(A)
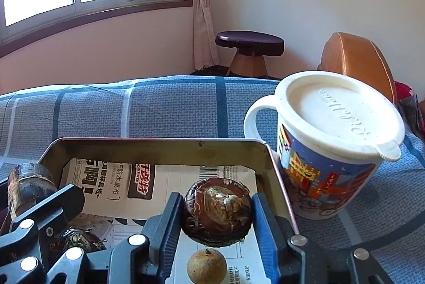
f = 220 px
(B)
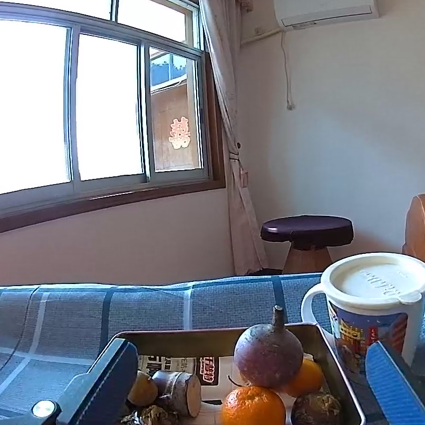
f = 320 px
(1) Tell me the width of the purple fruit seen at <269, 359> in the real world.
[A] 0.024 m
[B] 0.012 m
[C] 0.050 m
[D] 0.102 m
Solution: C
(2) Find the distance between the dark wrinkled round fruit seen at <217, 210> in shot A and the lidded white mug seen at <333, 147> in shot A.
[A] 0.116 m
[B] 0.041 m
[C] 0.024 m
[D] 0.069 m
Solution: D
